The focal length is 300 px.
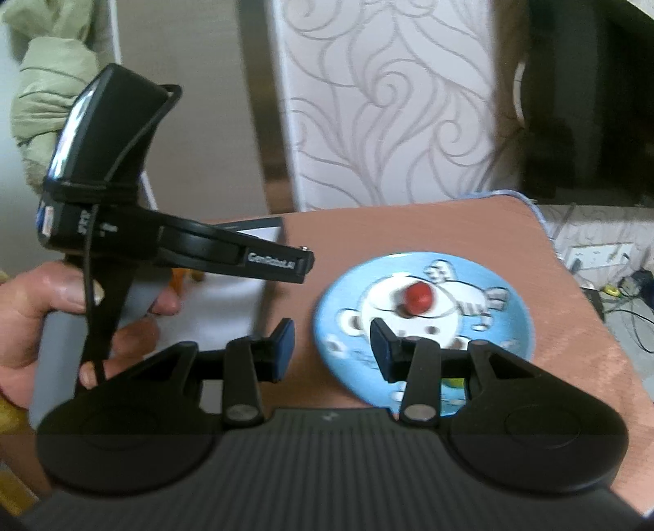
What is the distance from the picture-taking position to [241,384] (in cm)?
6.7

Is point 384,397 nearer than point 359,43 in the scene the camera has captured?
Yes

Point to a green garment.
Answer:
[49,82]

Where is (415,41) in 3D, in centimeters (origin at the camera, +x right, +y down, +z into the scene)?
(15.5, -39.1, 45.1)

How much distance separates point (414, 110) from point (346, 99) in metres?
0.133

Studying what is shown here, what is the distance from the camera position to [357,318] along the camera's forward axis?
0.303 m

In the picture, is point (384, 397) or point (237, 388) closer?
point (237, 388)

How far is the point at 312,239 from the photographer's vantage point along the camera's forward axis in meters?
0.452

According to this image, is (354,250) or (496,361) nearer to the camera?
(496,361)

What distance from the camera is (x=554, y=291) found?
0.997ft

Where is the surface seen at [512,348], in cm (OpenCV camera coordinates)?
(16.5, 8.8, 23.2)

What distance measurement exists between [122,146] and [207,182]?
1.710 feet

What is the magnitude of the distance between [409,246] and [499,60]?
17.21 inches

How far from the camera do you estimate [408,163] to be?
58.9 cm

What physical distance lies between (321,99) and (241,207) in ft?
0.882

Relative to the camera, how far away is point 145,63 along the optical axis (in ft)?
1.404

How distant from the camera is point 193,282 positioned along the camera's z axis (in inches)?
15.11

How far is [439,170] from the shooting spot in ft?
1.943
